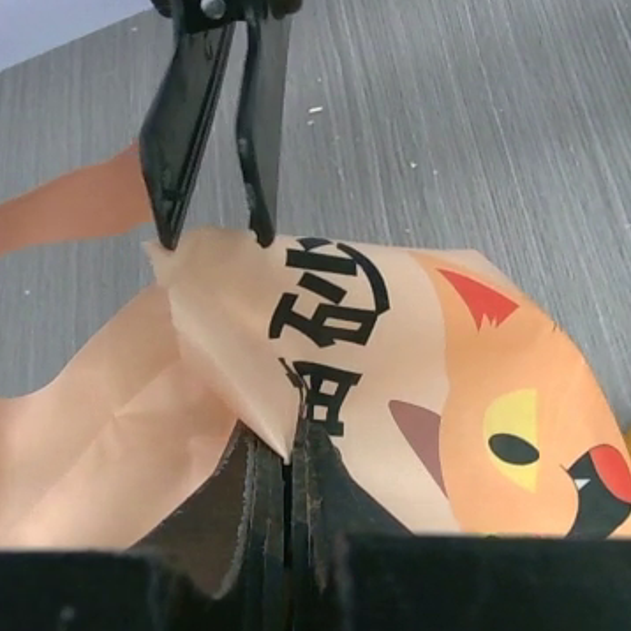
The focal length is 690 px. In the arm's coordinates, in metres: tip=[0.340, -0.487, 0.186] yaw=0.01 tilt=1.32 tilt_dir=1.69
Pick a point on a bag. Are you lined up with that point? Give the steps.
Bag: at (459, 402)
Going straight down, the gripper lands at: (285, 437)
Gap right in the picture ≈ 0.033 m
Gap up in the picture ≈ 0.013 m
Picture right, in the arm's axes = (cos(yaw), sin(yaw)) = (cos(0.01), sin(0.01)) = (1.000, 0.010)
Picture up, in the arm's axes = (-sin(yaw), cos(yaw)) = (-0.010, 1.000)
Move = gap right × picture right + gap up × picture up = 0.033 × (1.000, 0.010) + 0.013 × (-0.010, 1.000) = (0.033, 0.013) m
Goal = tip + move = (0.340, -0.487) + (0.033, 0.013) = (0.373, -0.474) m
Length of the move = √(0.033² + 0.013²) = 0.035 m
Lined up (within 0.02 m)? 0.035 ≥ 0.02, so no
